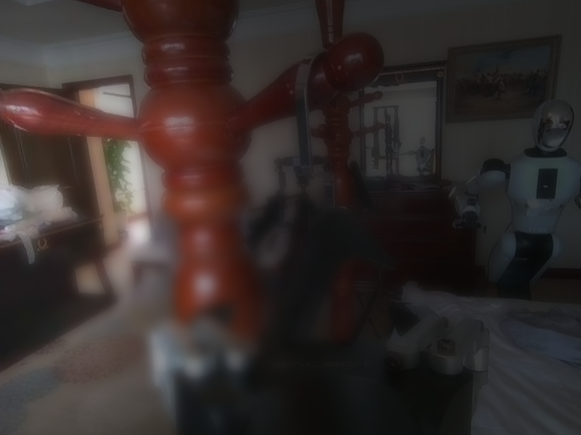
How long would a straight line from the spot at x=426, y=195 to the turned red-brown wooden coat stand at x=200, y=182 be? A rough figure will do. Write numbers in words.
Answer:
ten feet
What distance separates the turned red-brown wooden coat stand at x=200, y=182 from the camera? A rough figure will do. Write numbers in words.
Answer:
one foot
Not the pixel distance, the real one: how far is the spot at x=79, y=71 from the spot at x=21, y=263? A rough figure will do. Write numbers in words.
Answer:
eight feet
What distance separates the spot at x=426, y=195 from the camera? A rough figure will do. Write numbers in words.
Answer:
ten feet
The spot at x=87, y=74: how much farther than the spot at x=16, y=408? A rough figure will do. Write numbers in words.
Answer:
seven feet
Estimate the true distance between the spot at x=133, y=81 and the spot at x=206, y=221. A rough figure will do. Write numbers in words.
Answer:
fourteen feet
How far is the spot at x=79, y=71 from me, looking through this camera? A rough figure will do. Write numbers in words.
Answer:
thirteen feet
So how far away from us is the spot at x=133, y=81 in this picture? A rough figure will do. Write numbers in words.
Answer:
thirteen feet
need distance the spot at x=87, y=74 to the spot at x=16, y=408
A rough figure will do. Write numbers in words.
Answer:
eleven feet
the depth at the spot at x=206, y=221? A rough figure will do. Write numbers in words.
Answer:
one foot
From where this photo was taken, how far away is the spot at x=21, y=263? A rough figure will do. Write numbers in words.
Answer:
eight feet
